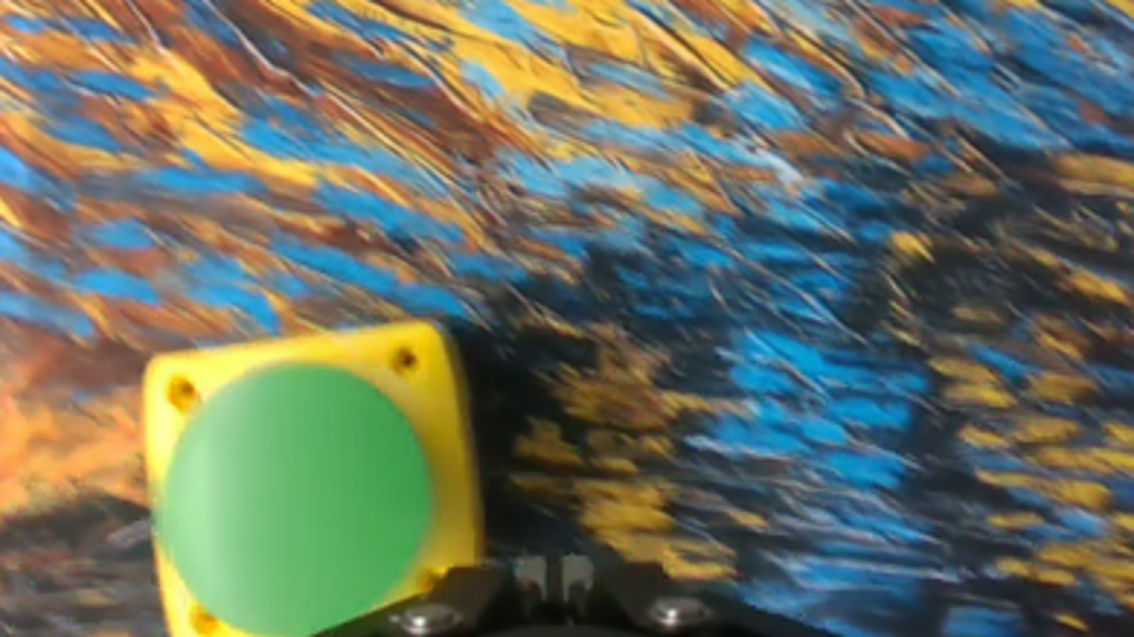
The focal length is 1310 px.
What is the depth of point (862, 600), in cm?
37.7
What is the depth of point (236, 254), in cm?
38.0
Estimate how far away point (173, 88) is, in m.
0.383
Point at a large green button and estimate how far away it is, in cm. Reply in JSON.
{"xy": [295, 501], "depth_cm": 28.9}
